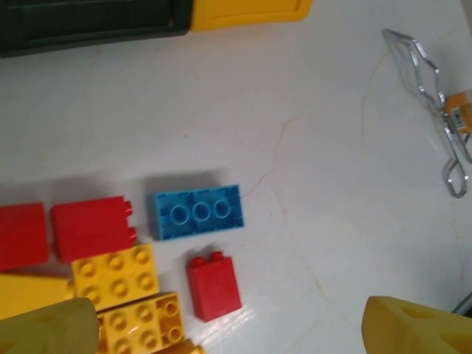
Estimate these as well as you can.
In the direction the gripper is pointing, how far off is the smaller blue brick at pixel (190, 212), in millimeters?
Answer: 134 millimeters more.
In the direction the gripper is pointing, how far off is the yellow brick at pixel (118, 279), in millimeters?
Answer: 93 millimeters more.
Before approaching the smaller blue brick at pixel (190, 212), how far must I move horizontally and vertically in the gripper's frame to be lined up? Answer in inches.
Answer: Move the gripper 1.0 inches left and 1.8 inches down.
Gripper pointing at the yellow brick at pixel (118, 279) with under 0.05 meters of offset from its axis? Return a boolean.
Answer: false
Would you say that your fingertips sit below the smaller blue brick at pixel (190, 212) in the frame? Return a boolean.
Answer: True.
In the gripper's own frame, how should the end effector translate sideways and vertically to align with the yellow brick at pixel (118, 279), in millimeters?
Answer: To center the yellow brick at pixel (118, 279) on the tool axis, the gripper moves 65 millimeters left and 68 millimeters down.
